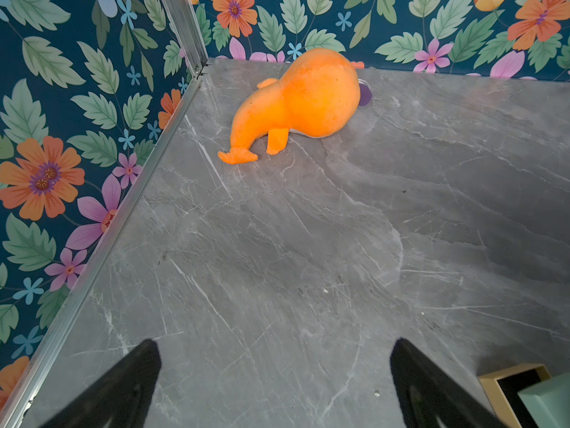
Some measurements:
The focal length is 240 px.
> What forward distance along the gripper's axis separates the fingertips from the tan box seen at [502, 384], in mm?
68 millimetres along the approach axis.
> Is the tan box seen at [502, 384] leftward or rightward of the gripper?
I'm going with right.
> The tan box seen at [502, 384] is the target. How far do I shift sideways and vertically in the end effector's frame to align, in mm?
To line the gripper up with the tan box seen at [502, 384] in its own frame, it should move 206 millimetres to the right and 141 millimetres down.
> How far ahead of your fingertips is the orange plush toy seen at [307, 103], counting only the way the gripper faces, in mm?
Looks like 293 millimetres.
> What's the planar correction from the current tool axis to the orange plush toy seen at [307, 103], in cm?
Go 3.9 centimetres to the right and 6.8 centimetres up.
